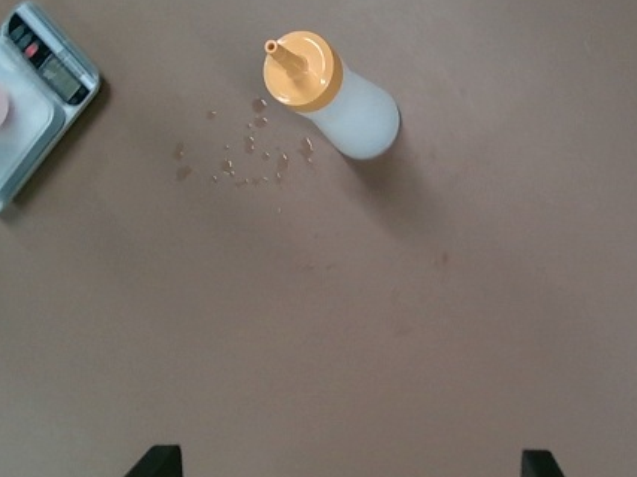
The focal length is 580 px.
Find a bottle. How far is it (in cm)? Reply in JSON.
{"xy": [309, 78], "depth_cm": 39.6}
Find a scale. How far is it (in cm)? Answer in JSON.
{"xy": [30, 58], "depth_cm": 62.6}
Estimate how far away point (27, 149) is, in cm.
60.7
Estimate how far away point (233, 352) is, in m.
0.582
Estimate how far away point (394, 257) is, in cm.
54.5
